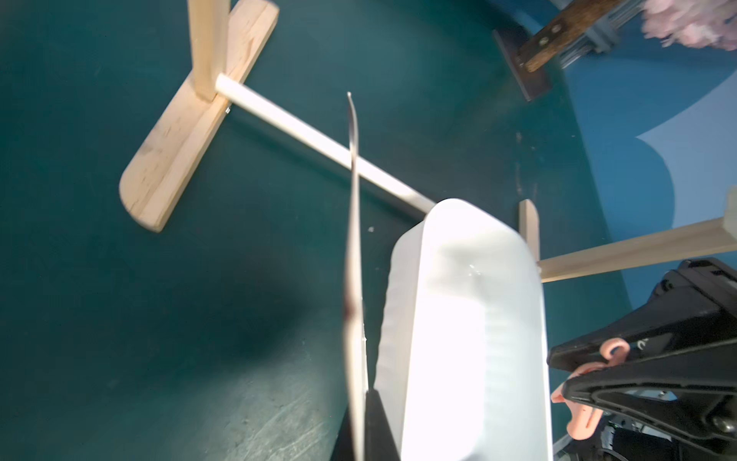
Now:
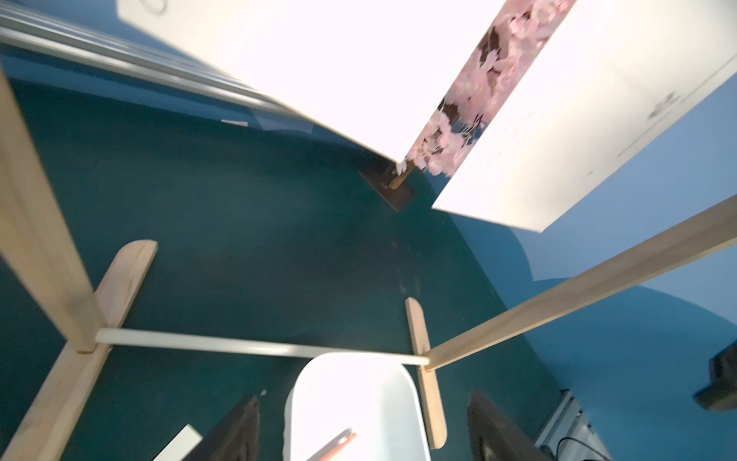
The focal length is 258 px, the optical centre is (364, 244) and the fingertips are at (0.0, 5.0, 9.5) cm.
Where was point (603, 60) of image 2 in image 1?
out of view
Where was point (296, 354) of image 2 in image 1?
[413, 201]
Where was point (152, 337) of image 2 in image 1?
[273, 112]
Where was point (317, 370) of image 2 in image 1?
[444, 212]
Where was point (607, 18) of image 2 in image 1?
out of view
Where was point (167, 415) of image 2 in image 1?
[280, 207]
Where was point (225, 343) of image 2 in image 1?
[347, 153]
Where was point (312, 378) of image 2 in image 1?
[440, 218]
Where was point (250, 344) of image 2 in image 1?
[370, 167]
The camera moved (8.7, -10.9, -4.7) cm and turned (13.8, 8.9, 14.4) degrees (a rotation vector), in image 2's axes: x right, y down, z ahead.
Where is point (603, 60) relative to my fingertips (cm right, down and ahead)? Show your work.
Match in image 1: out of view, so can't triangulate
Depth by eye ≈ 11.4 cm
Right of the camera ≈ 10.6 cm
Down from the camera ≈ -7.7 cm
From the fingertips = (right, down, depth) − fingertips = (10.6, -7.7, 11.4) − (0.0, 5.0, 9.5) = (10.6, -12.7, 1.9) cm
Between the fingers? no
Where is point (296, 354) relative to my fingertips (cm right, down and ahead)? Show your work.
Match in image 1: (413, 201)
Lens distortion: small, but non-square pixels can throw off triangulation
Depth by eye ≈ 31.6 cm
Right of the camera ≈ -8.3 cm
Down from the camera ≈ 12.4 cm
From the fingertips = (right, down, depth) − fingertips = (-8.3, 12.4, 31.6) − (0.0, 5.0, 9.5) = (-8.3, 7.4, 22.1) cm
Between the fingers? no
